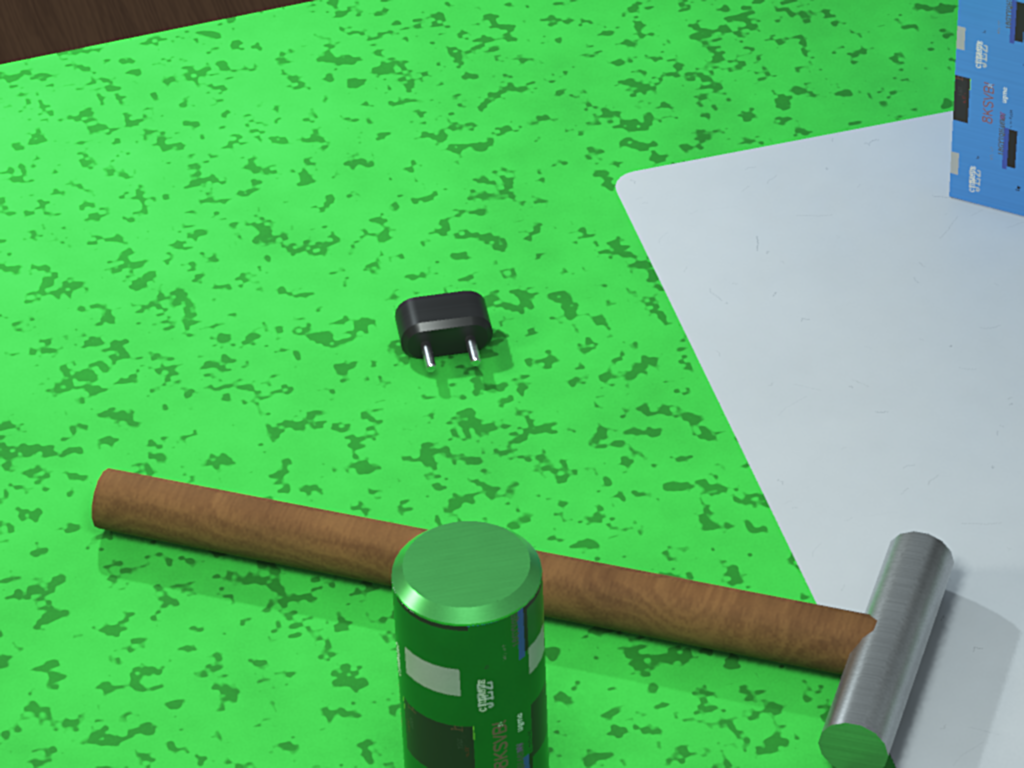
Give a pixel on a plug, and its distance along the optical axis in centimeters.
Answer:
[444, 326], 169.9 centimeters

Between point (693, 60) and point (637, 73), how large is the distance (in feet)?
0.09

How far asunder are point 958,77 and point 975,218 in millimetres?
68

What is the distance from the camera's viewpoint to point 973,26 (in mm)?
1721

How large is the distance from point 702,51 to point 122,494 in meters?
0.41

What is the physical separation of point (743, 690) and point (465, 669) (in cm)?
17.7

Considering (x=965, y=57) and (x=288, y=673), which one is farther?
(x=965, y=57)

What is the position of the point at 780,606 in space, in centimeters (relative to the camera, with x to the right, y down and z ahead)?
(10.3, 8.6, 155.0)

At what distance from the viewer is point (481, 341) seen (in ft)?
5.60

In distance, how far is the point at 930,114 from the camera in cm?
183.3

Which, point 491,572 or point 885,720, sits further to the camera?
point 885,720

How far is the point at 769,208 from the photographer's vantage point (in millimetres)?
1783

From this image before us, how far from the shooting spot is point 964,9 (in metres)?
1.72

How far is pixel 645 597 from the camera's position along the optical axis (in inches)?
61.39

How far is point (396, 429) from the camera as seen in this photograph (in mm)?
1677

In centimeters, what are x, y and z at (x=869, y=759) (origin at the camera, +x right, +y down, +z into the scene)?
(13.4, 14.1, 150.8)

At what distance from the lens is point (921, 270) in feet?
5.73

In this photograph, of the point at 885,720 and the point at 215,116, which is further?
the point at 215,116
